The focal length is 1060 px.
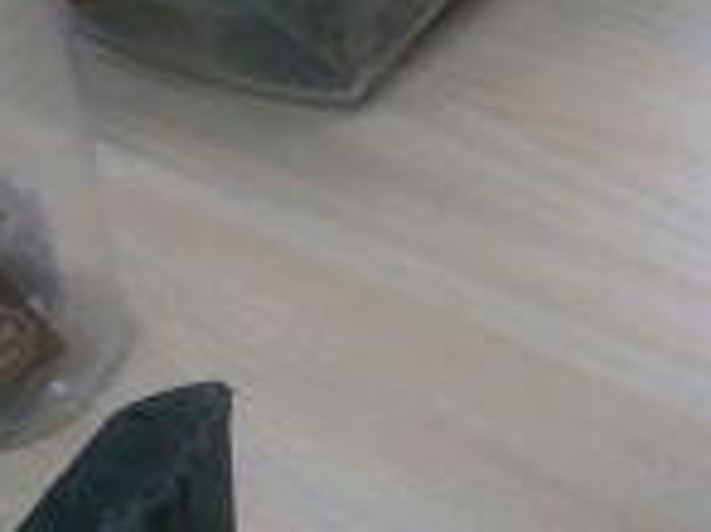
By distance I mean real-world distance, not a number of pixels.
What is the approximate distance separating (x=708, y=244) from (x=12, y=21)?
136 mm

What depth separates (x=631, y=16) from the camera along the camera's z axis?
0.273m

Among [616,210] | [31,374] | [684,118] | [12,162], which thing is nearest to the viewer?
[12,162]

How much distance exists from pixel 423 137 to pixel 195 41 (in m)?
0.057

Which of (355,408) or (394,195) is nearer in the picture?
(355,408)

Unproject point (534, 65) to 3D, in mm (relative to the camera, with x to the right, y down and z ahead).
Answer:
(44, -48, 258)

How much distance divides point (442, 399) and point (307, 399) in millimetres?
24

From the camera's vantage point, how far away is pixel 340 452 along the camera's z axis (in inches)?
6.90

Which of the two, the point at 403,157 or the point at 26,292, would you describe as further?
the point at 403,157

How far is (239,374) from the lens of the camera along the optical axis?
19.0 centimetres

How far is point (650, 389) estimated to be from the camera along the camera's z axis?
18.1cm

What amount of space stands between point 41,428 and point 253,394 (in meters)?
0.036

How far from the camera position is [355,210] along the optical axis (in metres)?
0.222

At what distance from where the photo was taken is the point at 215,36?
24.5 cm

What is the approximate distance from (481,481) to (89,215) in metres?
0.076

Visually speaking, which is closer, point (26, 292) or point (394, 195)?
point (26, 292)

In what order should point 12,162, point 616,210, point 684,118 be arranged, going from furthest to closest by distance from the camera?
1. point 684,118
2. point 616,210
3. point 12,162

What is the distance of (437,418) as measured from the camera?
0.588 feet

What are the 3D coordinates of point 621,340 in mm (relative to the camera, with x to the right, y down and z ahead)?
(49, 14, 190)

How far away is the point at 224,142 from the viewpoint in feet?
0.791

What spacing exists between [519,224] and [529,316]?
0.086ft

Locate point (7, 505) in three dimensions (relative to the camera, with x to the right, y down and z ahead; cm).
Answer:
(-5.6, 3.9, 17.2)

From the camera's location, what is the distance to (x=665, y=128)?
237 millimetres
